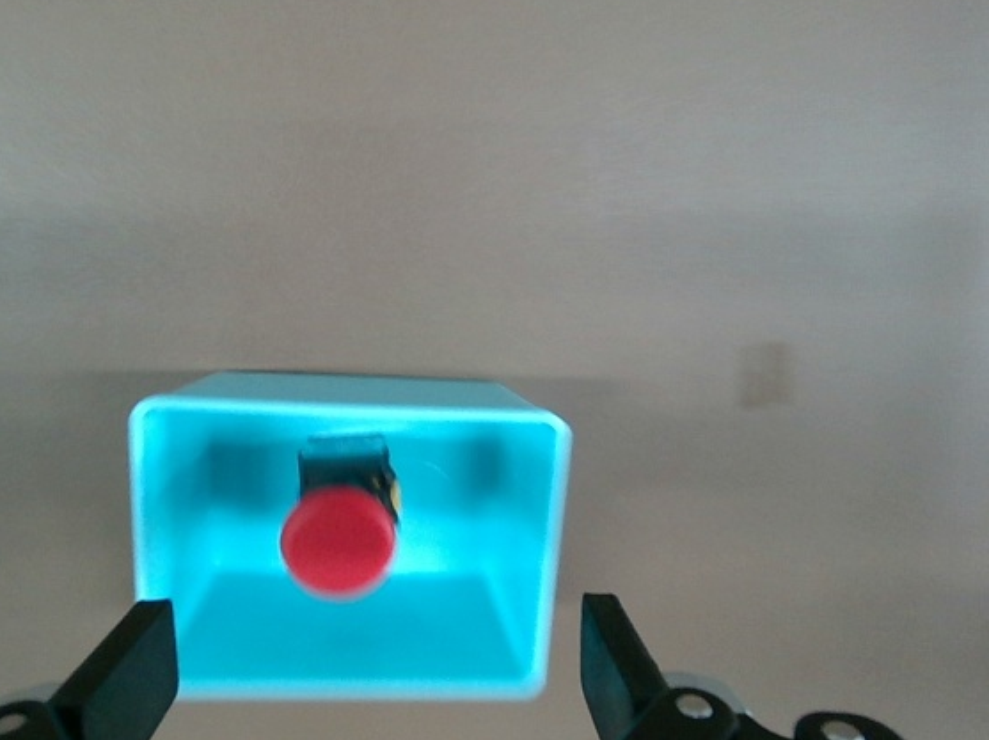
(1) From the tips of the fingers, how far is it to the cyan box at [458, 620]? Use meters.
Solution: About 0.146m.
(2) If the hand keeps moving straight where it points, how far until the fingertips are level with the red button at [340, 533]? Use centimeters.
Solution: About 6.6cm.
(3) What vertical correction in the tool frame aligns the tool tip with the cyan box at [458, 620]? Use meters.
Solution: Down by 0.065m.
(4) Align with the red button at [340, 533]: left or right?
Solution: Left.
